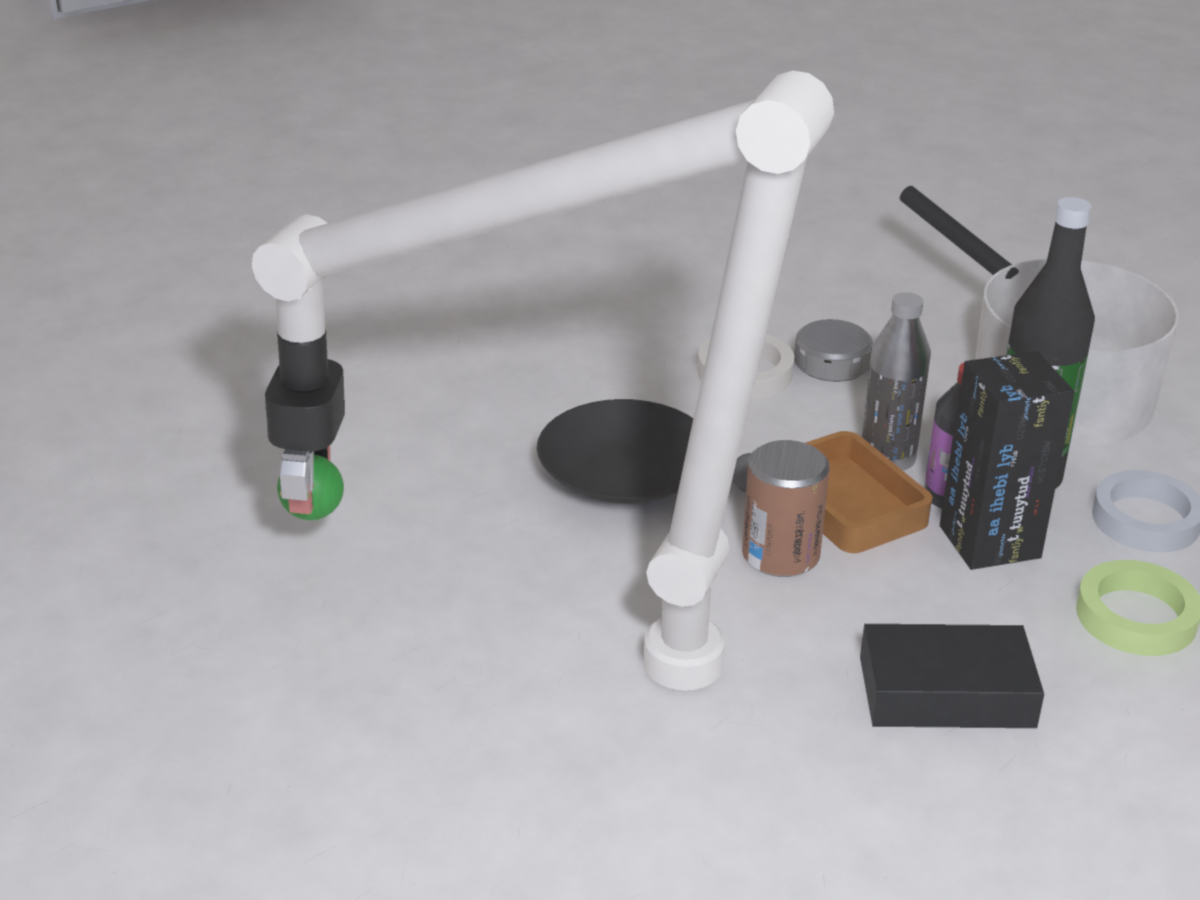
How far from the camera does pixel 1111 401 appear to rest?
5.728ft

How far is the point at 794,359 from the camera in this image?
74.84 inches

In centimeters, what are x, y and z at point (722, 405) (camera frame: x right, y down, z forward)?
(9.3, -3.4, 129.8)

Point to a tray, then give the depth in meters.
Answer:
[868,495], 1.694 meters

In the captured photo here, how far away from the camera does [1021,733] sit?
1422 mm

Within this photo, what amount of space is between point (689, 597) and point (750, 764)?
144 mm

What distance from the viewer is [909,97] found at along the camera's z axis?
2532mm

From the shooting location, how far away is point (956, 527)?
1.618 metres

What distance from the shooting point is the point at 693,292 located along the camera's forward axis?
2.037 meters

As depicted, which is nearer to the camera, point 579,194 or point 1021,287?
point 579,194

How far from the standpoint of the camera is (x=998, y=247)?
214.0 cm

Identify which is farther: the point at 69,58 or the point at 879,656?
the point at 69,58

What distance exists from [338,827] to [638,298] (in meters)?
0.878

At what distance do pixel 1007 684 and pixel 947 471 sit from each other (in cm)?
30.0

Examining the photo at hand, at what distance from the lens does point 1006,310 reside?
74.24 inches

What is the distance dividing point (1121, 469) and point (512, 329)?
689 mm

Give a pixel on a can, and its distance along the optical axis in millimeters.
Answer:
(833, 350), 1861 millimeters

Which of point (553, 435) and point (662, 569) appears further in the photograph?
point (553, 435)

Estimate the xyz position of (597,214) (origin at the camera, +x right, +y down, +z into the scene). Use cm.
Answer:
(-0.3, -30.5, 220.4)
